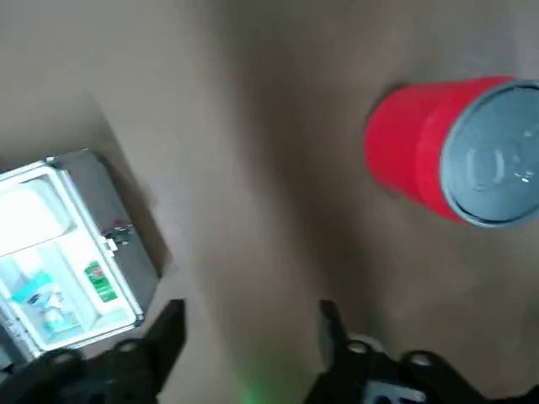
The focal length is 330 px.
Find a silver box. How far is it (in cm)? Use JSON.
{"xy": [63, 252], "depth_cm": 44.3}
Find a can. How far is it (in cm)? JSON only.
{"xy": [421, 159], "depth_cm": 37.9}
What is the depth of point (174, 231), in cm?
54.9
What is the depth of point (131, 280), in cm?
46.1
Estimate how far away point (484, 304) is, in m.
0.67
